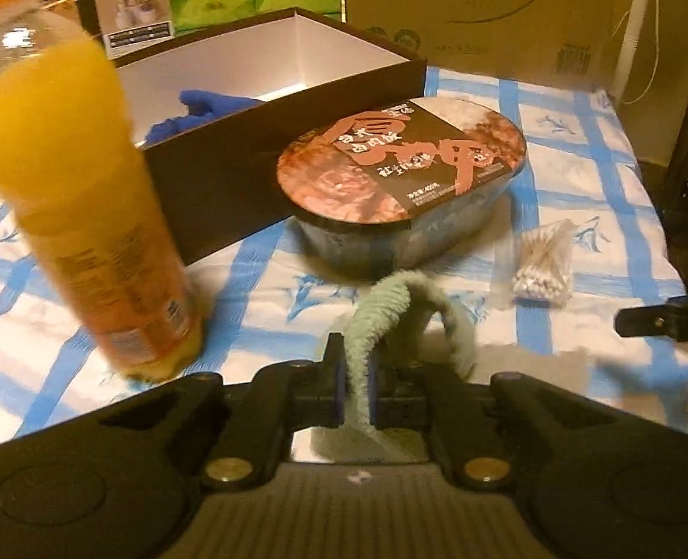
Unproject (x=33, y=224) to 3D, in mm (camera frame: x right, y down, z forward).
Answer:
(-158, -23, 182)

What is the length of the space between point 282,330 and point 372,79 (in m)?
0.221

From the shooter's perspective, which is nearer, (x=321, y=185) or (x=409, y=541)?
(x=409, y=541)

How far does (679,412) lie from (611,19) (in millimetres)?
538

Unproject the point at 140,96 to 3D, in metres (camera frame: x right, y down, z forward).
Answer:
(-0.246, -0.212, 0.453)

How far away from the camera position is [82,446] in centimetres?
6.1

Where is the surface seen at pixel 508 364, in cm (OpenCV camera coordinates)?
(11.7, 6.3, 29.7)

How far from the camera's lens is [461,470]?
0.064m

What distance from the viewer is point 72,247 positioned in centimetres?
19.5

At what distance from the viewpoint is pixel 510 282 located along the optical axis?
0.344 m

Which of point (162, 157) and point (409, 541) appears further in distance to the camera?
point (162, 157)

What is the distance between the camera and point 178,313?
274 mm

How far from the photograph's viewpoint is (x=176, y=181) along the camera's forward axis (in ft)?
0.977

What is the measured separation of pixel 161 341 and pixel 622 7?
1.073 m

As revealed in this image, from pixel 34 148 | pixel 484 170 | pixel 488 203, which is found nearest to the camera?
pixel 34 148

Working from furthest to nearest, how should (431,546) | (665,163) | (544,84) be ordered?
1. (665,163)
2. (544,84)
3. (431,546)

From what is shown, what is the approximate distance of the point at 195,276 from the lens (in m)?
0.354

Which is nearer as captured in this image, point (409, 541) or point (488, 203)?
point (409, 541)

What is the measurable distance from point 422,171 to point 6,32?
10.69 inches

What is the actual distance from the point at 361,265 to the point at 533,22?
0.469 metres

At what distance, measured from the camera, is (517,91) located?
1.778ft

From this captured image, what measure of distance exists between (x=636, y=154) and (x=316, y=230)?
1.214m

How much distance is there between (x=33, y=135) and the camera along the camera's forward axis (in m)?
0.153
